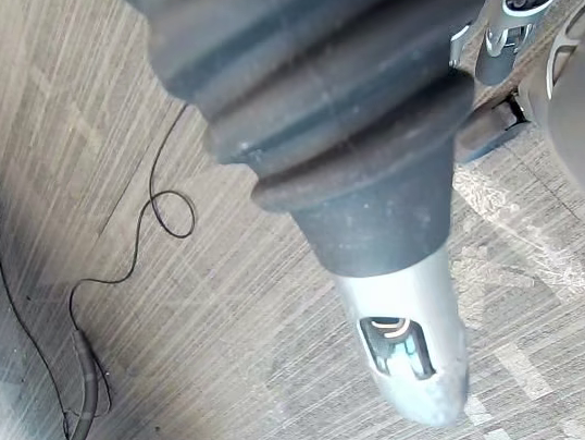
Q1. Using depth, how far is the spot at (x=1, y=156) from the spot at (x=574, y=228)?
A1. ~135.6 centimetres

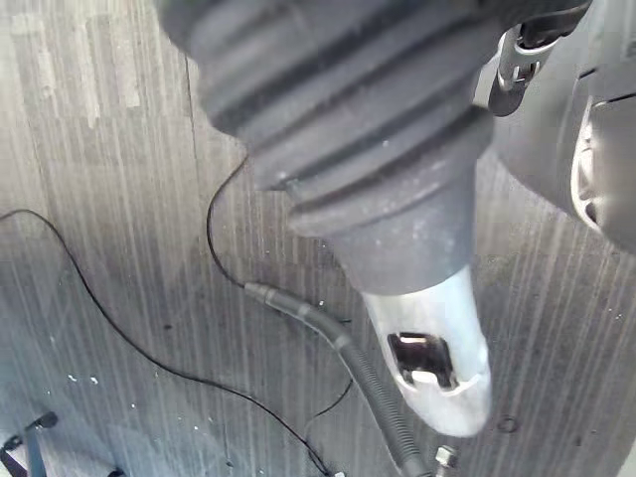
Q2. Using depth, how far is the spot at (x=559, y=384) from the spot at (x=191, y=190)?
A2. ~95.1 centimetres

